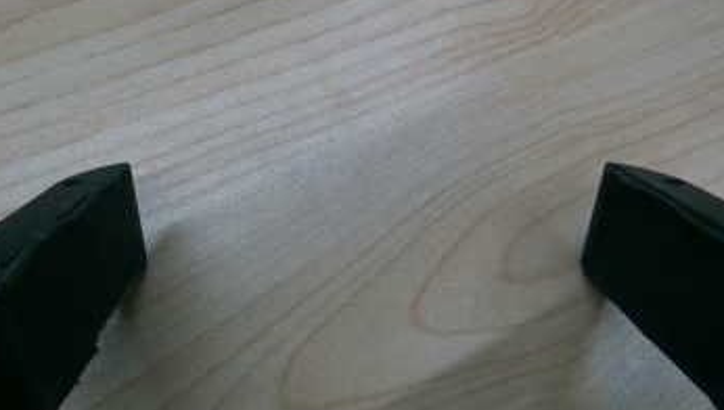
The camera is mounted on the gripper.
### please estimate depth for the point at column 584, row 241
In m, please.
0.101 meters

### Of the two, the point at column 409, row 325 and the point at column 714, row 206, which is closest to the camera?
the point at column 714, row 206

### In this picture, how far from the camera is the point at column 423, row 128, in m?
0.109 meters

### If you measured straight from the point at column 409, row 325 to the point at column 714, row 206 with a ruler, what would you get, in m?
0.054 meters

### What depth would a depth sensor at the camera report for the point at column 105, row 176, in m?
0.075 meters

